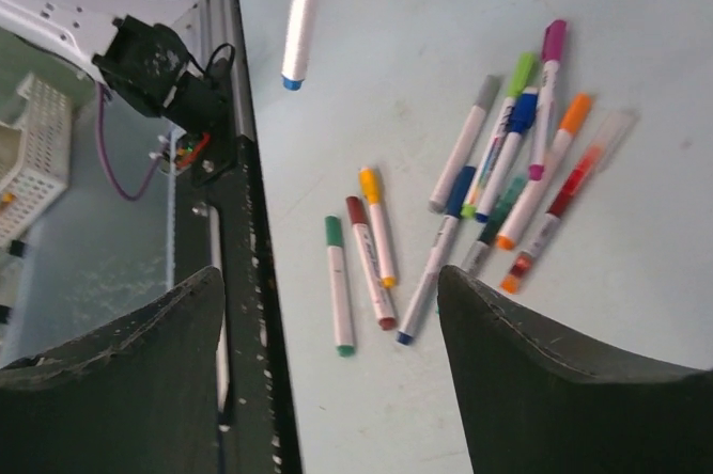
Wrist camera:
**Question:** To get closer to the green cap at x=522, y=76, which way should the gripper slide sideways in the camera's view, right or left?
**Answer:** right

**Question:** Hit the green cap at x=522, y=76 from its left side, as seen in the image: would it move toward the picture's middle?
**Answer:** no

